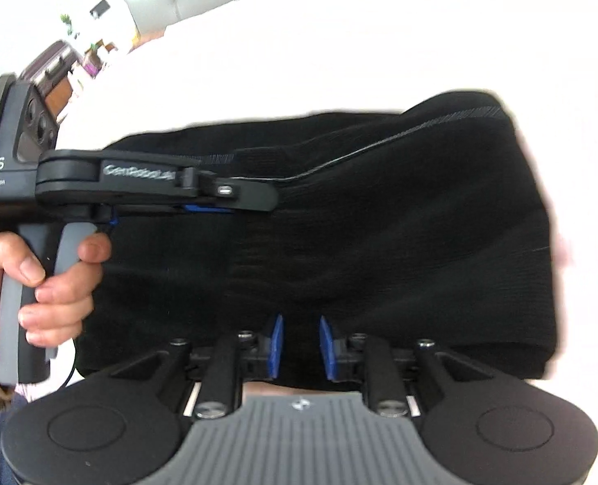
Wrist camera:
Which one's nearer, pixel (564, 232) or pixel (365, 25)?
pixel (564, 232)

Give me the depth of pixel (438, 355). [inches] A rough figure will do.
approximately 3 in

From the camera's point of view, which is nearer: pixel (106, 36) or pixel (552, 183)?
pixel (552, 183)

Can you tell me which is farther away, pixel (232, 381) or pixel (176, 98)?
pixel (176, 98)

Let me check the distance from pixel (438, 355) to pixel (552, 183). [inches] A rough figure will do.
approximately 9 in

